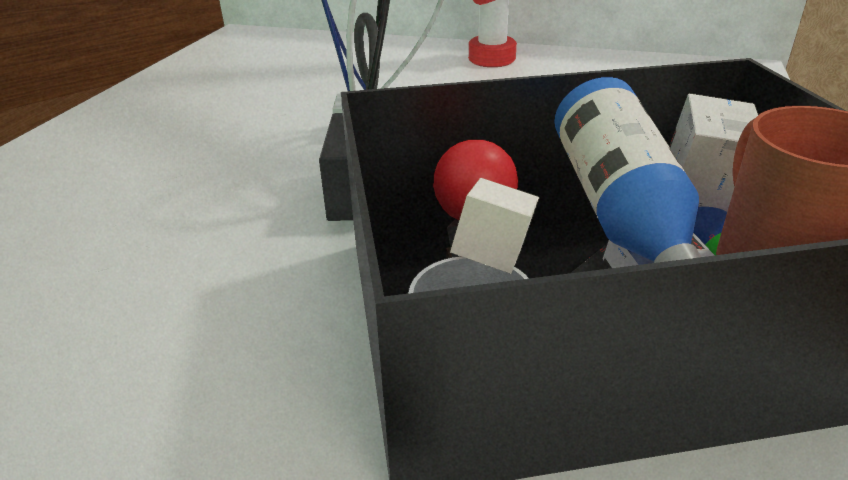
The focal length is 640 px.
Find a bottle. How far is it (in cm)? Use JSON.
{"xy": [628, 171], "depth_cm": 45.0}
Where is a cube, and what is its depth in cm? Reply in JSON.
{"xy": [493, 225], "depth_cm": 43.2}
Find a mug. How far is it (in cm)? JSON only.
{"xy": [789, 182], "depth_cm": 40.4}
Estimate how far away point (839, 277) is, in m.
0.38
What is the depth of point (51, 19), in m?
2.76
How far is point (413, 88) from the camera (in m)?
0.58
